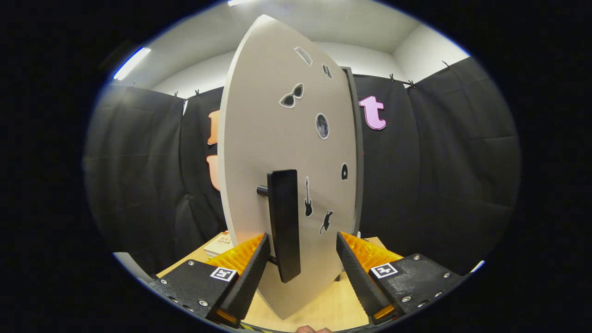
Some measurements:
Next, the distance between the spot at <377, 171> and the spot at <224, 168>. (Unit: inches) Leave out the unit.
36.1

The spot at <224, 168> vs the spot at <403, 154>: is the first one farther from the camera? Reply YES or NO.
NO

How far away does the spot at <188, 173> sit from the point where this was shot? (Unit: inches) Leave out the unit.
35.0

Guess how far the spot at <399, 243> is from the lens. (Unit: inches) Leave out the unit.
32.8

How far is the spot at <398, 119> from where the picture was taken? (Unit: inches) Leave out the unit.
31.2

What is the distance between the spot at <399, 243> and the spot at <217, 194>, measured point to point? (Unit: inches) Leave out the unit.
54.1

